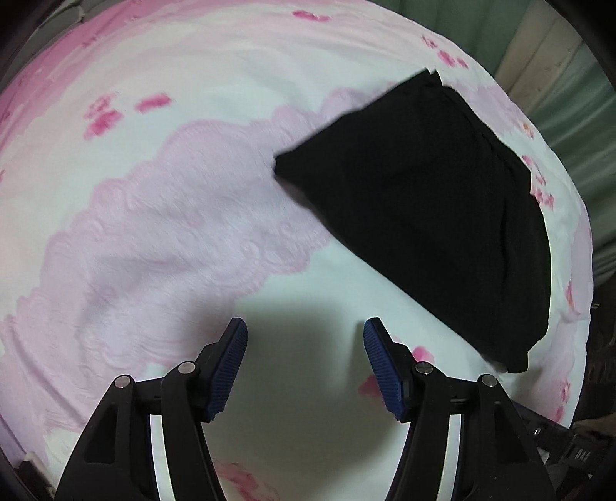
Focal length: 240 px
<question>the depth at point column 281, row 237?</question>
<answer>0.139 m.</answer>
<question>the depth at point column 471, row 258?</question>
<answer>0.148 m.</answer>
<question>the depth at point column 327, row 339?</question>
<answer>0.127 m.</answer>
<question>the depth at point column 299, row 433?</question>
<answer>0.110 m.</answer>
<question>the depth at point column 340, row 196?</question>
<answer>0.146 m.</answer>
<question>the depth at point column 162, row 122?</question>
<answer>0.139 m.</answer>
